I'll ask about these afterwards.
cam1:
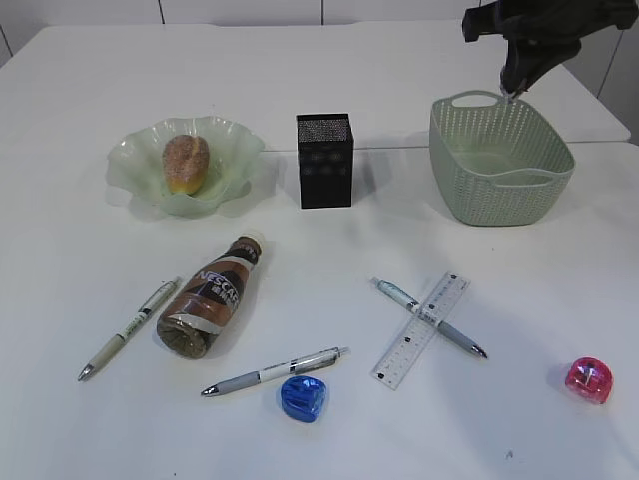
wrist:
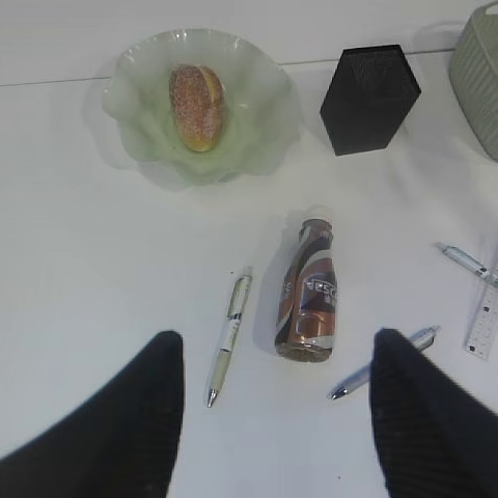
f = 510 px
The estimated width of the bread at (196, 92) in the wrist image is 2.3 inches.
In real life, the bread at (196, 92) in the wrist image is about 3.8 inches long.
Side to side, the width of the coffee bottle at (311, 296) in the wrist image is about 2.1 inches.
